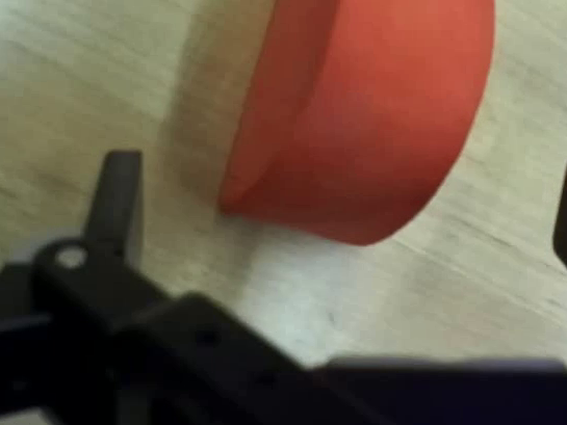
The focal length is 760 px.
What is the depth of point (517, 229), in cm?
21.2
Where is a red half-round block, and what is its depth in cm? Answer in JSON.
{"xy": [363, 69], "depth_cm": 15.0}
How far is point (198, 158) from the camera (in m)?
0.188
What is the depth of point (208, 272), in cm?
18.9
